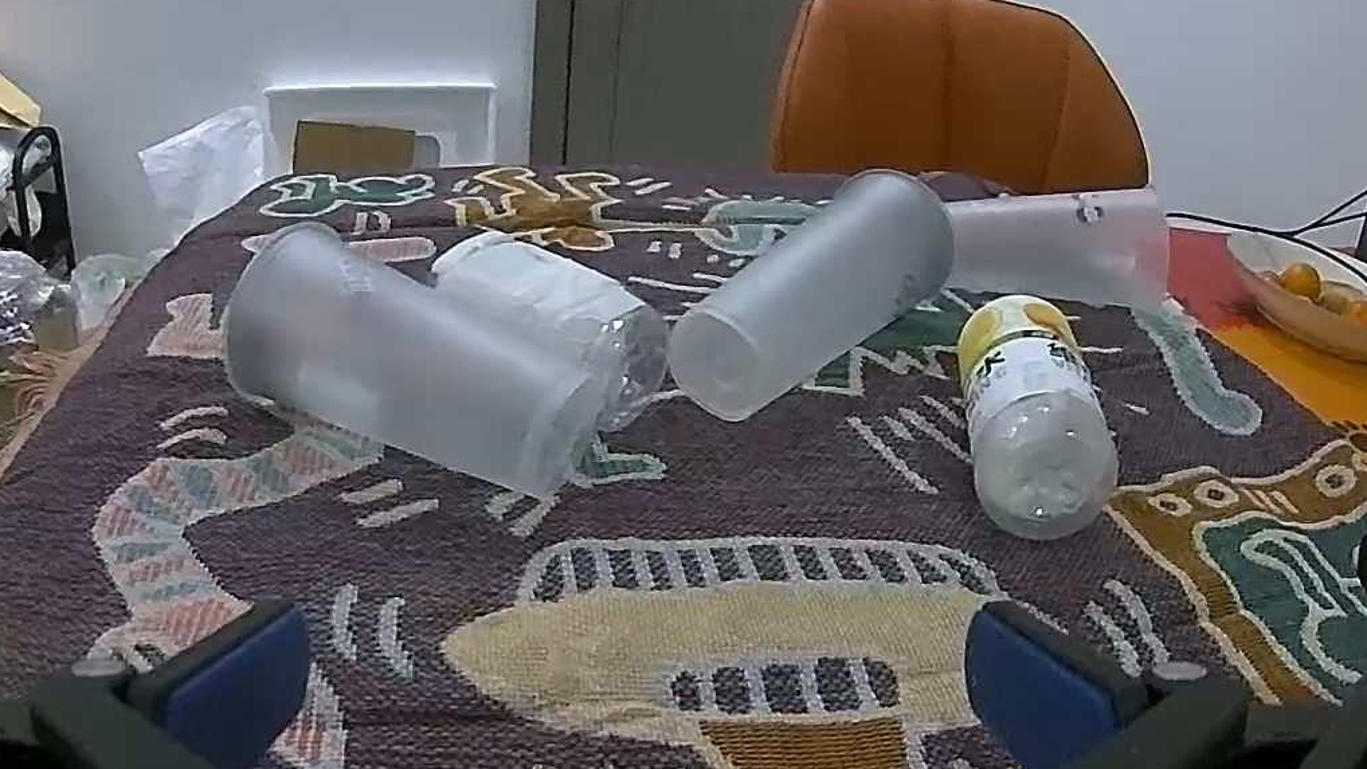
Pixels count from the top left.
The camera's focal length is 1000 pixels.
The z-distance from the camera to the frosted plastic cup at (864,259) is 49.9 centimeters.
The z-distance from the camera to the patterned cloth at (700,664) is 31.7 centimeters.
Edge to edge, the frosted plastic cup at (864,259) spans 6.5 centimeters.
